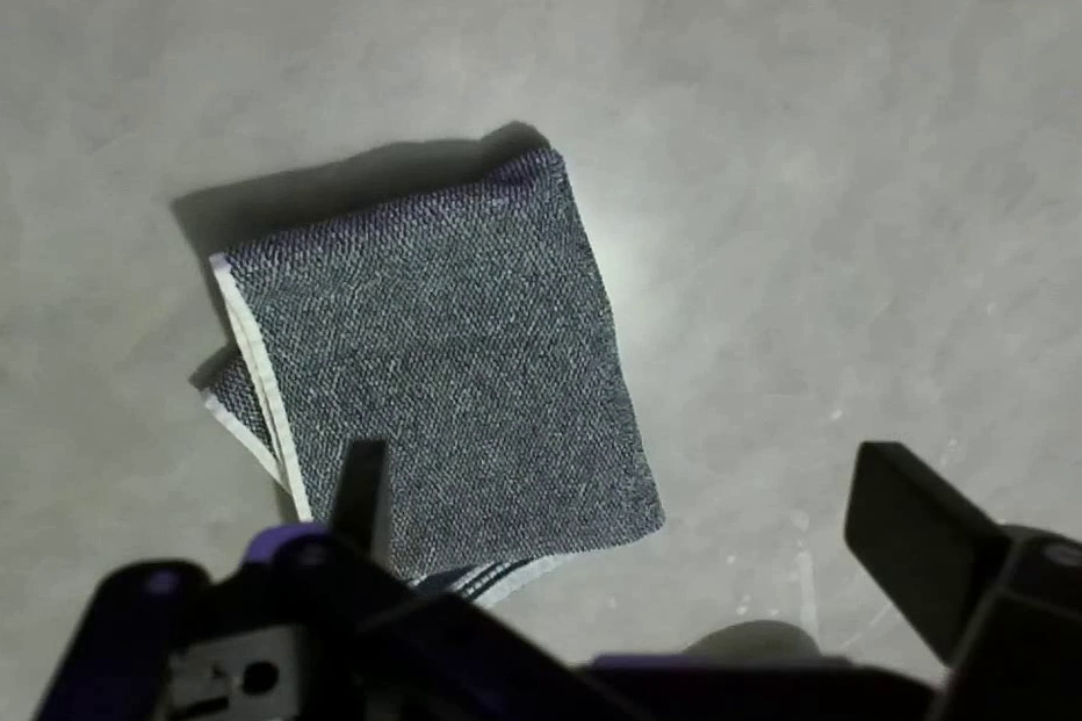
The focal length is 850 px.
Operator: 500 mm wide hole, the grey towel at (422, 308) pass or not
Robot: Yes.
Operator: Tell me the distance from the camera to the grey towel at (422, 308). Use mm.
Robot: 456 mm.
